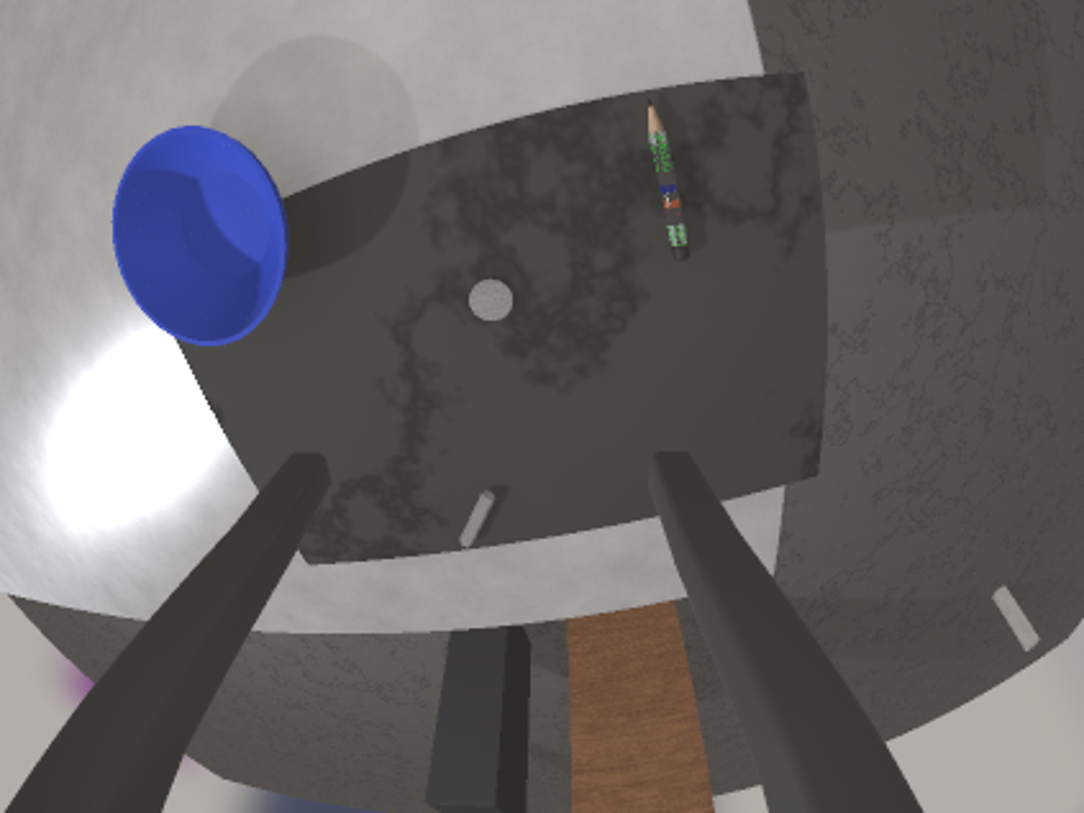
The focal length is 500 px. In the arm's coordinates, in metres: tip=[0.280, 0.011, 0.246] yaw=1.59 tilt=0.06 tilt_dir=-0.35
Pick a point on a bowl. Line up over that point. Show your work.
Bowl: pixel (201, 234)
Where the gripper would land: (514, 271)
Offset right in the picture ≈ -0.185 m
Offset up in the picture ≈ 0.036 m
Picture right, in the arm's axes = (cos(yaw), sin(yaw)) = (cos(1.59), sin(1.59)) = (-0.019, 1.000)
Picture up, in the arm's axes = (-sin(yaw), cos(yaw)) = (-1.000, -0.019)
Move = offset right × picture right + offset up × picture up = -0.185 × (-0.019, 1.000) + 0.036 × (-1.000, -0.019) = (-0.032, -0.186) m
New position = tip + move = (0.280, 0.011) + (-0.032, -0.186) = (0.248, -0.175) m
Distance to move = √((-0.032)² + (-0.186)²) = 0.189 m
Lined up already (within 0.02 m)? 0.189 ≥ 0.02, so no
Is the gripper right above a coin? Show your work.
Coin: pixel (490, 298)
Where the gripper would land: (514, 271)
Offset right in the picture ≈ -0.013 m
Offset up in the picture ≈ -0.014 m
Picture right, in the arm's axes = (cos(yaw), sin(yaw)) = (cos(1.59), sin(1.59)) = (-0.019, 1.000)
Picture up, in the arm's axes = (-sin(yaw), cos(yaw)) = (-1.000, -0.019)
Move = offset right × picture right + offset up × picture up = -0.013 × (-0.019, 1.000) + (-0.014) × (-1.000, -0.019) = (0.014, -0.013) m
New position = tip + move = (0.280, 0.011) + (0.014, -0.013) = (0.294, -0.002) m
Distance to move = √(0.014² + (-0.013)²) = 0.019 m
Lined up (within 0.02 m)? 0.019 < 0.02, so yes
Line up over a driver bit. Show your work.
Driver bit: pixel (477, 519)
Where the gripper would land: (514, 271)
Offset right in the picture ≈ -0.028 m
Offset up in the picture ≈ -0.167 m
Picture right, in the arm's axes = (cos(yaw), sin(yaw)) = (cos(1.59), sin(1.59)) = (-0.019, 1.000)
Picture up, in the arm's axes = (-sin(yaw), cos(yaw)) = (-1.000, -0.019)
Move = offset right × picture right + offset up × picture up = -0.028 × (-0.019, 1.000) + (-0.167) × (-1.000, -0.019) = (0.168, -0.025) m
New position = tip + move = (0.280, 0.011) + (0.168, -0.025) = (0.448, -0.014) m
Distance to move = √(0.168² + (-0.025)²) = 0.170 m
Lined up already (within 0.02 m)? 0.170 ≥ 0.02, so no
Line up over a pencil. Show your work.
Pencil: pixel (667, 185)
Where the gripper would land: (514, 271)
Offset right in the picture ≈ 0.077 m
Offset up in the picture ≈ 0.049 m
Picture right, in the arm's axes = (cos(yaw), sin(yaw)) = (cos(1.59), sin(1.59)) = (-0.019, 1.000)
Picture up, in the arm's axes = (-sin(yaw), cos(yaw)) = (-1.000, -0.019)
Move = offset right × picture right + offset up × picture up = 0.077 × (-0.019, 1.000) + 0.049 × (-1.000, -0.019) = (-0.050, 0.076) m
New position = tip + move = (0.280, 0.011) + (-0.050, 0.076) = (0.230, 0.087) m
Distance to move = √((-0.050)² + 0.076²) = 0.091 m
Lined up already (within 0.02 m)? 0.091 ≥ 0.02, so no
